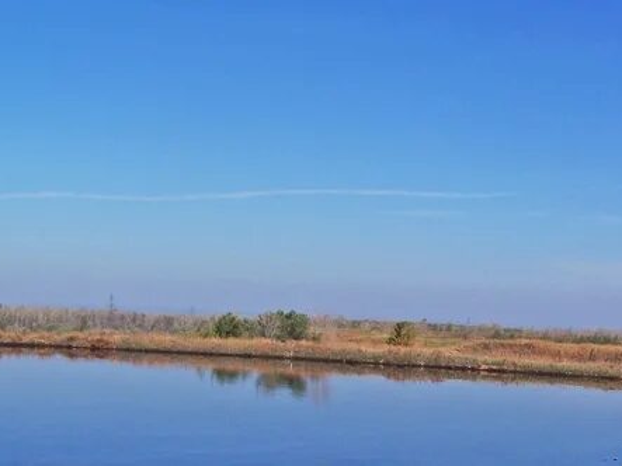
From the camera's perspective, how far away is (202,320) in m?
48.3

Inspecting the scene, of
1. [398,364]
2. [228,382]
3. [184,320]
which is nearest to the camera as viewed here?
[228,382]

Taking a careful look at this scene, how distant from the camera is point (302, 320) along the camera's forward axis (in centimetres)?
4163

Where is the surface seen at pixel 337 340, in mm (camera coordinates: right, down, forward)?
(1033, 4152, 40582)

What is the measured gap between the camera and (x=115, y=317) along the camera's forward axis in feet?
173

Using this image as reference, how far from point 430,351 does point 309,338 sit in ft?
26.0

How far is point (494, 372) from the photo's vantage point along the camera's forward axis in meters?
31.8

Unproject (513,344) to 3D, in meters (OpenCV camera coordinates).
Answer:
(7.69, 4.25, 39.70)

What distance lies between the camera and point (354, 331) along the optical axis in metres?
51.8

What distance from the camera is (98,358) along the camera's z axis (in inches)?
1231

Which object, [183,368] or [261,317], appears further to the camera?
[261,317]

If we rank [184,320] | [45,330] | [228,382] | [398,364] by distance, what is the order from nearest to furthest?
[228,382] → [398,364] → [45,330] → [184,320]

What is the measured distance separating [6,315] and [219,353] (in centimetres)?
1939

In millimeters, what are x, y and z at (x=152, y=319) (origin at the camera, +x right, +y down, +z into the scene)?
(-8233, 4487, 54875)

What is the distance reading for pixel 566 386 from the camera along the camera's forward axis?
2826 cm

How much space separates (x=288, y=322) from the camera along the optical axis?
4127 centimetres

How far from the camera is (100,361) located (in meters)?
30.2

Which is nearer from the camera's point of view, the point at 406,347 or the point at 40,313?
the point at 406,347

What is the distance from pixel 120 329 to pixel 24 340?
11262mm

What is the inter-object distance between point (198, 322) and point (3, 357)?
60.4ft

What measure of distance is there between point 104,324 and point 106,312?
7904mm

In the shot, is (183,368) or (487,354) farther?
(487,354)

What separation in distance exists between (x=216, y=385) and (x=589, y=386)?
35.5ft
